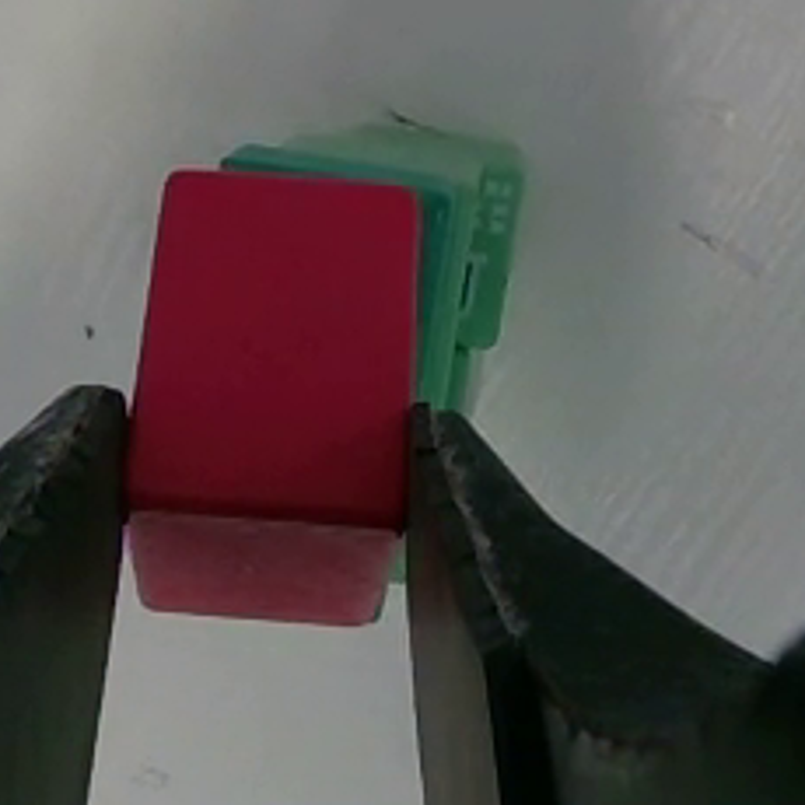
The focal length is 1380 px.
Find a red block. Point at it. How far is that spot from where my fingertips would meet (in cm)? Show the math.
Where the fingertips would meet: at (262, 436), depth ~ 14.9 cm
Red block: at (285, 288), depth ~ 15.1 cm
Forward = object depth - fingertip depth = 15.1 - 14.9 = 0.2 cm
Right of the fingertips ~ 0.2 cm
Down from the fingertips ~ -1.6 cm
Distance = sqrt(forward**2 + right**2 + down**2) = sqrt(0.2**2 + 0.2**2 + (-1.6)**2) = 1.6 cm
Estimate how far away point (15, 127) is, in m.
0.25
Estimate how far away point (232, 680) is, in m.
0.27
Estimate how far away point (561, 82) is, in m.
0.24
